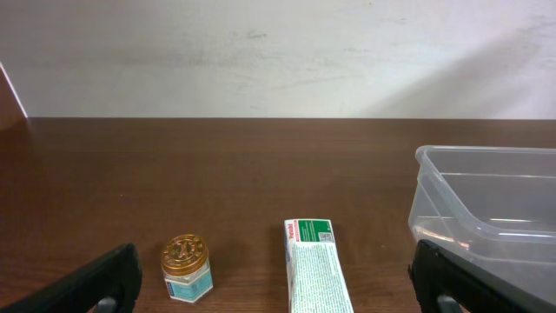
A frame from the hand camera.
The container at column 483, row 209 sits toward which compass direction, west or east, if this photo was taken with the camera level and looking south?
West.
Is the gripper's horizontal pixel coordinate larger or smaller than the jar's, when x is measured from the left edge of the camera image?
Larger.
